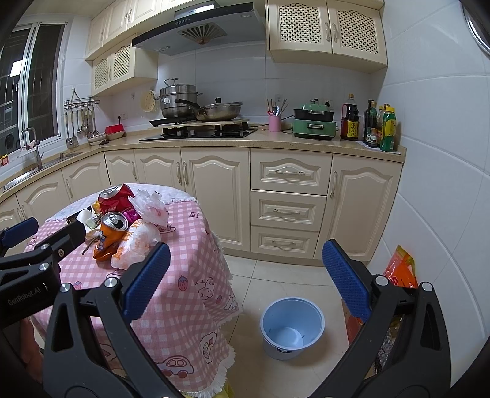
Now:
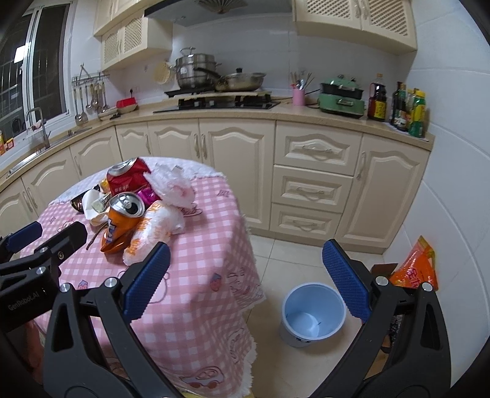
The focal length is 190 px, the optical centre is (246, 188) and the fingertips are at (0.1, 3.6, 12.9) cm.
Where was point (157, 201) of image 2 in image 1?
[138, 219]
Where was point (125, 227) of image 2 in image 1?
[113, 238]
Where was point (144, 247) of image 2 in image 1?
[127, 253]
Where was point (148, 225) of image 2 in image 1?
[131, 237]
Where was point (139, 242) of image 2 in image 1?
[123, 249]
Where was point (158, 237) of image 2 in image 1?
[138, 246]
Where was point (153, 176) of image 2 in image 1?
[136, 199]
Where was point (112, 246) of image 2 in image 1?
[103, 254]
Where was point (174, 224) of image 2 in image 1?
[151, 238]
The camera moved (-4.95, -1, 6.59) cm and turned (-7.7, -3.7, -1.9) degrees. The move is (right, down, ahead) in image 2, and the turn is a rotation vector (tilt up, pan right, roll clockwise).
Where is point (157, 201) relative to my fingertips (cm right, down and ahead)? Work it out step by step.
Match in image 1: (138, 219)
Lens distortion: too large to triangulate
Depth by eye ~ 27.3 cm
Right of the camera ~ -13.9 cm
Down from the camera ~ 2.1 cm
From the fingertips = (right, down, depth) - fingertips = (-13.9, 2.1, 27.3) - (0.1, 3.6, 12.9) = (-14.0, -1.5, 14.4) cm
Between the fingers? no
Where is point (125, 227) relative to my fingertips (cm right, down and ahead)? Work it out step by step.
Match in image 1: (113, 238)
Lens distortion: too large to triangulate
Depth by eye ~ 21.2 cm
Right of the camera ~ -16.3 cm
Down from the camera ~ 5.3 cm
From the fingertips = (right, down, depth) - fingertips = (-16.3, 5.3, 21.2) - (0.1, 3.6, 12.9) = (-16.4, 1.7, 8.3) cm
Between the fingers? no
